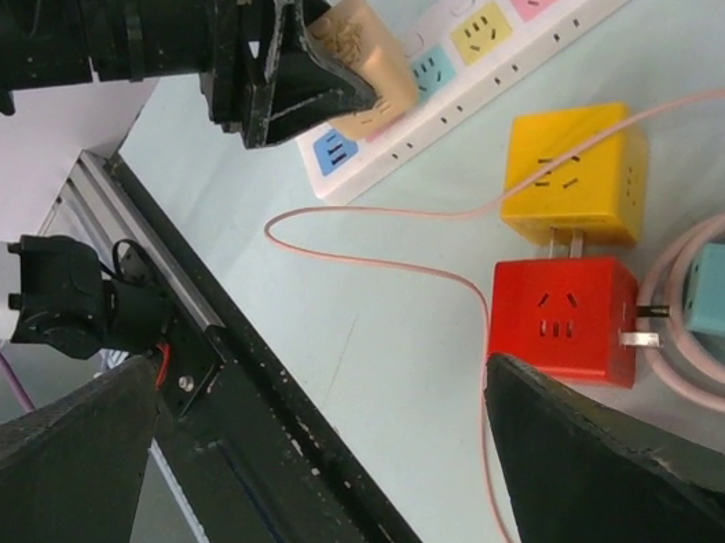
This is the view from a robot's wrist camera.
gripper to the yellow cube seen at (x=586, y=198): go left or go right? right
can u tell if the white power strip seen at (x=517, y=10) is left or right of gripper right
